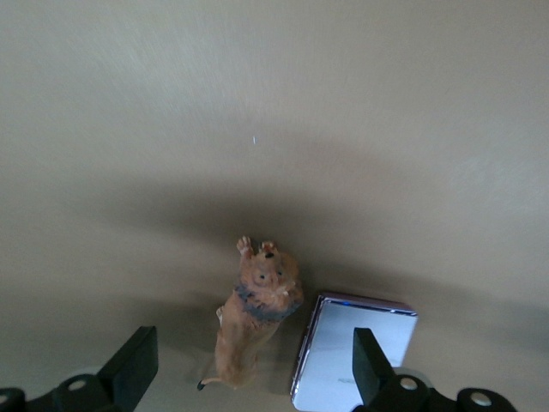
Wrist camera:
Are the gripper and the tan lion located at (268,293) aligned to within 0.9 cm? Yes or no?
no
